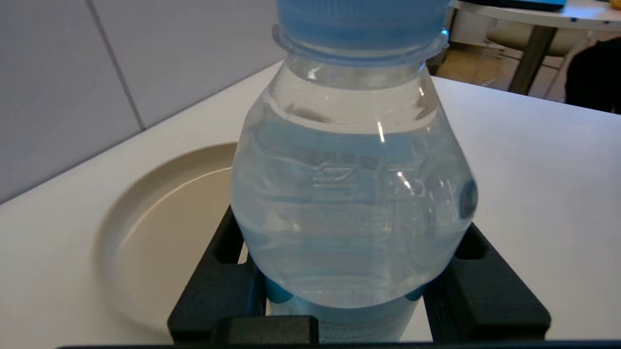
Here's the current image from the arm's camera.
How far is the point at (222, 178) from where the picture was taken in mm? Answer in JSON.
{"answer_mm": 350}
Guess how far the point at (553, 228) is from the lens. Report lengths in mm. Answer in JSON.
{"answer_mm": 299}
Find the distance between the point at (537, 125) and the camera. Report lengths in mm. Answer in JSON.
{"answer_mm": 446}
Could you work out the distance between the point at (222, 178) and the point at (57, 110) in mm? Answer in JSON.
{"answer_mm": 202}
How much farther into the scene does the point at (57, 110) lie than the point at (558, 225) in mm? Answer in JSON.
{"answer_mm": 46}
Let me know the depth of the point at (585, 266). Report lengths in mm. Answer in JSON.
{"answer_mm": 266}
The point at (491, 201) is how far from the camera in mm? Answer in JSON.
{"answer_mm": 329}
